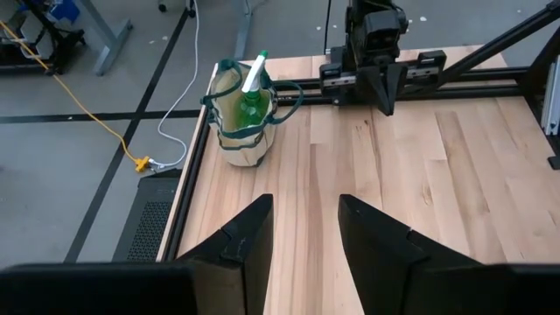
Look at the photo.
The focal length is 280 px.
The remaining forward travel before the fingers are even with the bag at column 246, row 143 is 40.8 cm.
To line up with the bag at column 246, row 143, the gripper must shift left.
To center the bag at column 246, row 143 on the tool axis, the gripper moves 7.8 cm to the left and 9.4 cm down.
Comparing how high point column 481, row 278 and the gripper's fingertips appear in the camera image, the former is lower.
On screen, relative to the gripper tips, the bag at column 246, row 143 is higher.
